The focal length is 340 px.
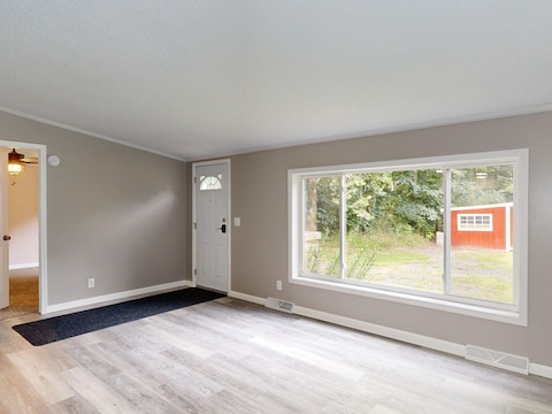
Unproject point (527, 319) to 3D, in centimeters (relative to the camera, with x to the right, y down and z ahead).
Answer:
(209, 93, 273)

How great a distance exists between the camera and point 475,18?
170 centimetres

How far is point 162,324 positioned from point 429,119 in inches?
141

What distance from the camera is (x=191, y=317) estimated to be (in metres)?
4.15

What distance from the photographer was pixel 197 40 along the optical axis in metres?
2.20

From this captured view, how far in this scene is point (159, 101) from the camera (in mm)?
3357

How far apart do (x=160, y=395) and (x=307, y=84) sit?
258cm

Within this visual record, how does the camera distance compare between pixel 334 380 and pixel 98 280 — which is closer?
pixel 334 380

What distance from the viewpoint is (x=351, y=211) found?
4102 mm

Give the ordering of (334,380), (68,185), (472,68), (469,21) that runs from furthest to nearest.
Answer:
(68,185) → (334,380) → (472,68) → (469,21)

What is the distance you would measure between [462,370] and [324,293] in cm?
164

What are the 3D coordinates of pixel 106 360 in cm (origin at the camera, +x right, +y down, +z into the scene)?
(-148, 135, 302)

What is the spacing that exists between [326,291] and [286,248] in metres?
0.76

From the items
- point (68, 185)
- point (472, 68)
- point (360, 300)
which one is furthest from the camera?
point (68, 185)

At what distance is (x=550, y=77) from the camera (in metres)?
2.20

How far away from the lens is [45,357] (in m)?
3.08

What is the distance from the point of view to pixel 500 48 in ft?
6.33

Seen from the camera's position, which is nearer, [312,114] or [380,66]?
[380,66]

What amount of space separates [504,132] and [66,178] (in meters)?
5.02

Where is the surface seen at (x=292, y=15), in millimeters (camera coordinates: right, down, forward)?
(93, -1034, 1823)

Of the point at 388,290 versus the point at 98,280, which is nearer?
the point at 388,290

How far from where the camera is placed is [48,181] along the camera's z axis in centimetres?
439

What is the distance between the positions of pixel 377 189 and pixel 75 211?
155 inches
